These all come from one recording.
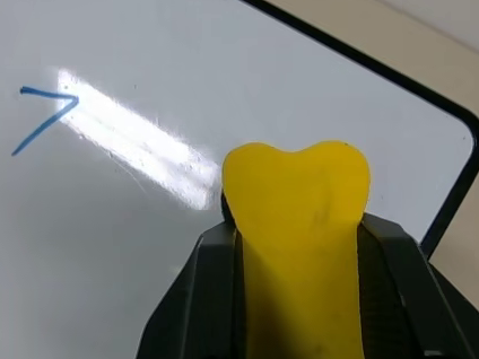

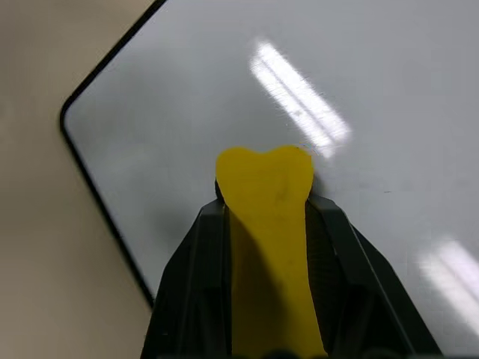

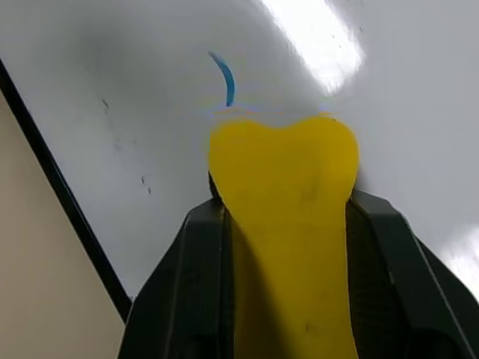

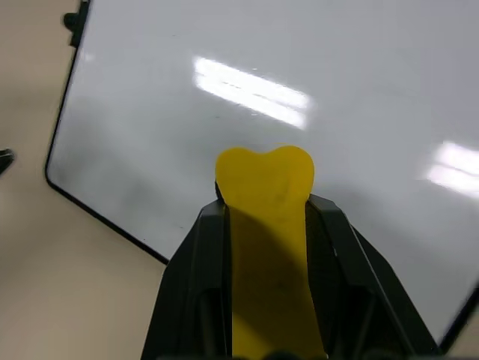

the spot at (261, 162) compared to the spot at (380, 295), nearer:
the spot at (380, 295)
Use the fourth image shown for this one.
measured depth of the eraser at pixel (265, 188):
3.7 inches
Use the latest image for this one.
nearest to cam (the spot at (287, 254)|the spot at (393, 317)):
the spot at (393, 317)
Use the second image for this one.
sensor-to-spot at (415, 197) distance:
3.9 inches
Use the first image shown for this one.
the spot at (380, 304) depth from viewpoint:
3.0 inches
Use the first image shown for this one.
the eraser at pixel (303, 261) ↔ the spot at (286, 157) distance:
0.9 inches
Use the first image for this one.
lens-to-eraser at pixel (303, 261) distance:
3.6 inches
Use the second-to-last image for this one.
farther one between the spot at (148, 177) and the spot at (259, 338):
the spot at (148, 177)
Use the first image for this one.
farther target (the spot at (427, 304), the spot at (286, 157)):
the spot at (286, 157)
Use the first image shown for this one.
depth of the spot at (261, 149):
3.9 inches
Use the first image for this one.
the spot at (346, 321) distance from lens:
3.5 inches
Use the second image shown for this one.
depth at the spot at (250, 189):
3.7 inches
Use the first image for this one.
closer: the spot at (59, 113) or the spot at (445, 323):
the spot at (445, 323)
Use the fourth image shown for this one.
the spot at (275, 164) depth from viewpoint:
3.7 inches
